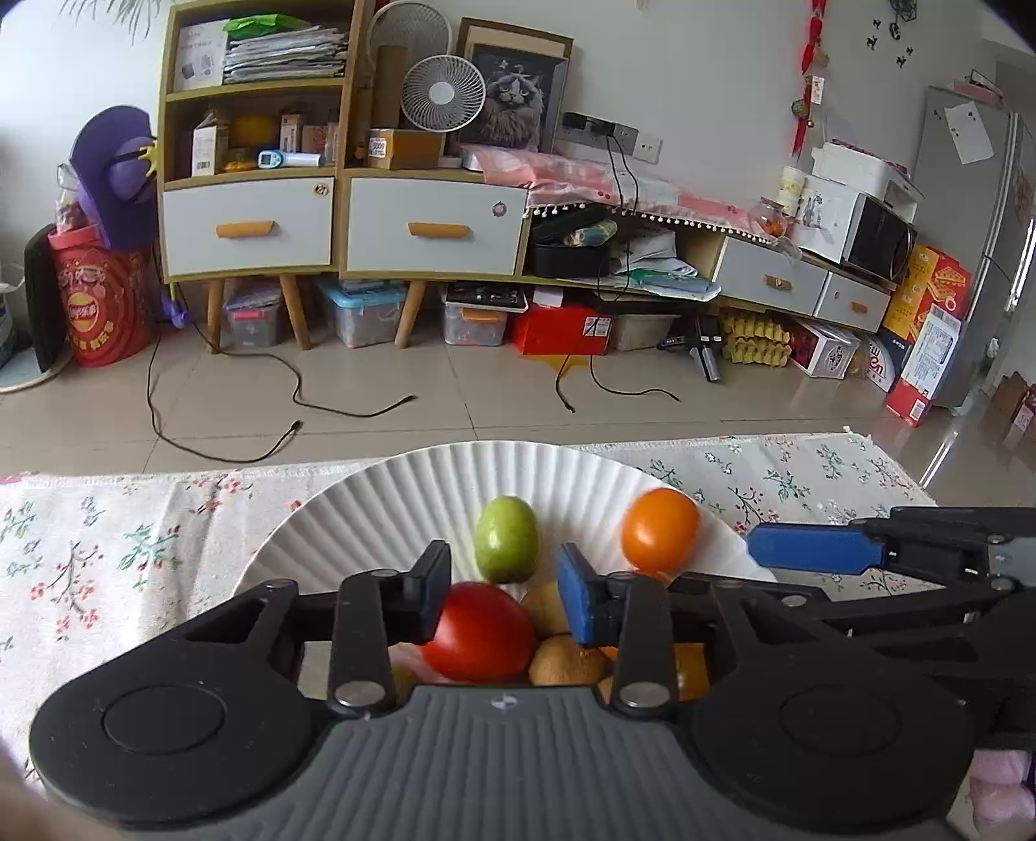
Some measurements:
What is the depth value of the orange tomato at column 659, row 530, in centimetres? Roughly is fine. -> The orange tomato at column 659, row 530 appears at a camera distance of 18cm.
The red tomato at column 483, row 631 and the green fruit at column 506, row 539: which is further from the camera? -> Of the red tomato at column 483, row 631 and the green fruit at column 506, row 539, the more distant from the viewpoint is the green fruit.
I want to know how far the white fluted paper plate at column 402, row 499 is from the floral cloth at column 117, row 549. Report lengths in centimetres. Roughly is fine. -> distance from the white fluted paper plate at column 402, row 499 to the floral cloth at column 117, row 549 is roughly 16cm
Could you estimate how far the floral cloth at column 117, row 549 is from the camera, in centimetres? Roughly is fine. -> In this image, the depth of the floral cloth at column 117, row 549 is roughly 18cm.
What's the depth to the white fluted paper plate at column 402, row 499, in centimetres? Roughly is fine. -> Measured from the camera, the white fluted paper plate at column 402, row 499 is 20cm away.
